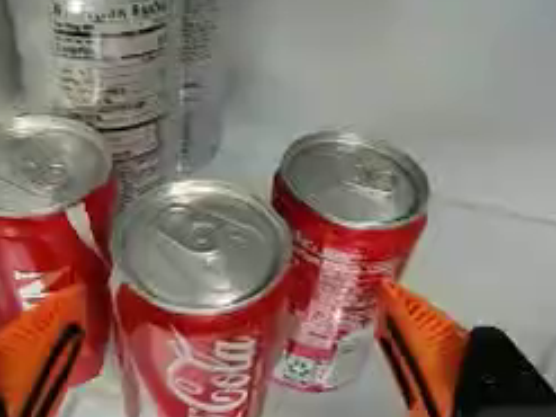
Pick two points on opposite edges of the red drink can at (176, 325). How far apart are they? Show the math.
Actual size ≈ 5.1 cm
Opposite edges: (115, 325), (287, 325)
Size in the image = 287 - 115 = 172 px
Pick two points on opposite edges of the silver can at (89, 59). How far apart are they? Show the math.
Actual size ≈ 6.0 cm
Opposite edges: (21, 59), (176, 59)
Size in the image = 176 - 21 = 155 px
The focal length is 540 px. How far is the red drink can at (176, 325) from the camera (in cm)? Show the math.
Distance = focal length × actual size / size in the image = 540 × 5.1 / 172 = 16.0 cm
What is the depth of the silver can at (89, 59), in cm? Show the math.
Distance = focal length × actual size / size in the image = 540 × 6.0 / 155 = 20.9 cm
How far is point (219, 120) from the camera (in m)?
0.361
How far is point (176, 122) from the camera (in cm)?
24.6
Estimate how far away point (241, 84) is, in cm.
35.7
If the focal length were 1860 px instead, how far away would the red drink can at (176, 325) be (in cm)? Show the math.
Distance = focal length × actual size / size in the image = 1860 × 5.1 / 172 = 55.2 cm
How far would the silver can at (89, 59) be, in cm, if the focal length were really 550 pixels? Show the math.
Distance = focal length × actual size / size in the image = 550 × 6.0 / 155 = 21.3 cm
